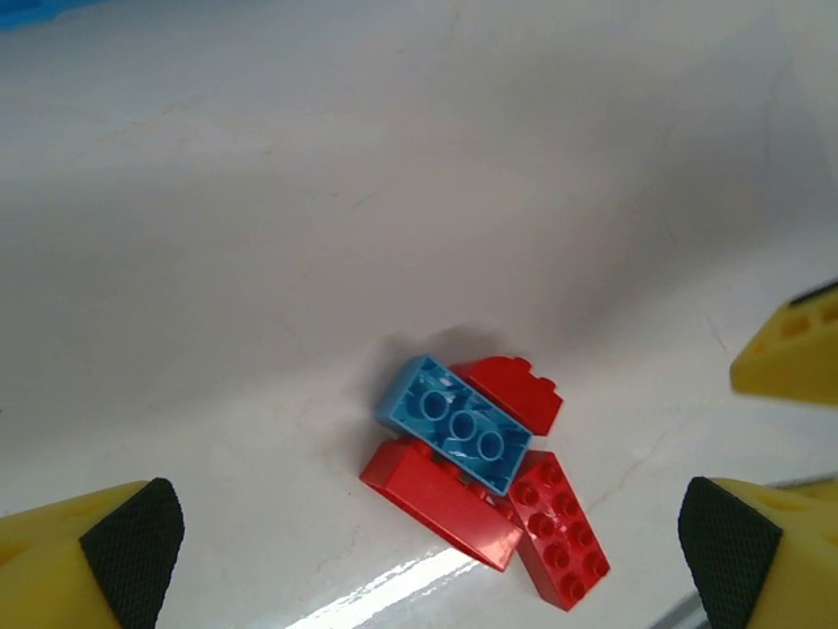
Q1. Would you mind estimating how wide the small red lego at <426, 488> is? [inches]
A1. 0.9 inches

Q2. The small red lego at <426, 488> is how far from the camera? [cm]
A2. 20.1 centimetres

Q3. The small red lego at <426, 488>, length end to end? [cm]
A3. 6.9 centimetres

